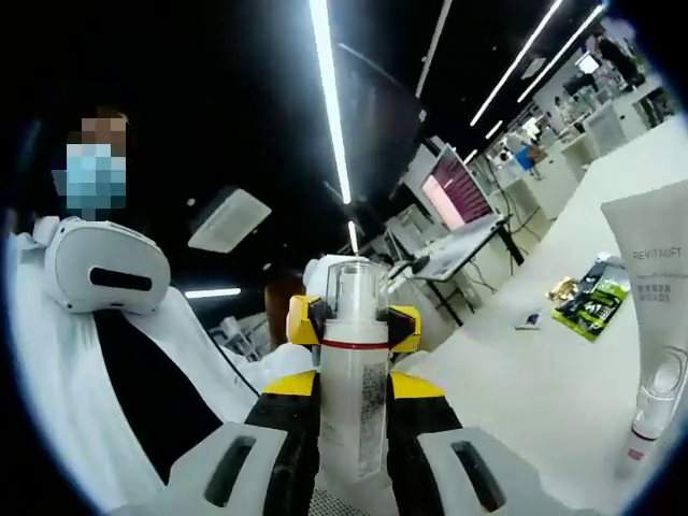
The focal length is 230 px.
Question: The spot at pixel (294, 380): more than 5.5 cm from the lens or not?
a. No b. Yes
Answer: b

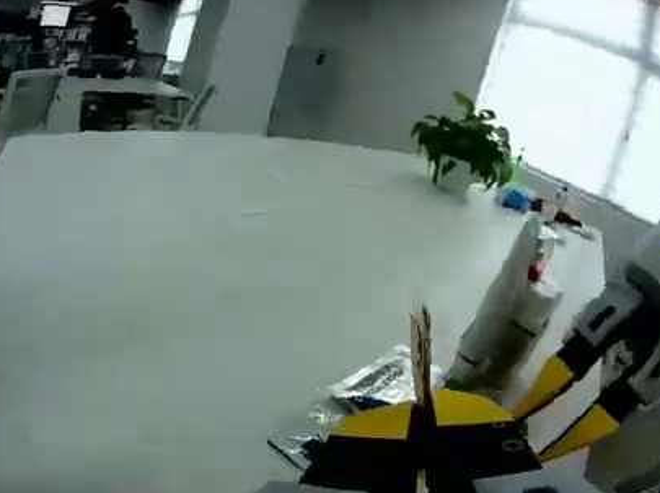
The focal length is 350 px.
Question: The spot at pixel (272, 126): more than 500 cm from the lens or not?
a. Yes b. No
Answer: b

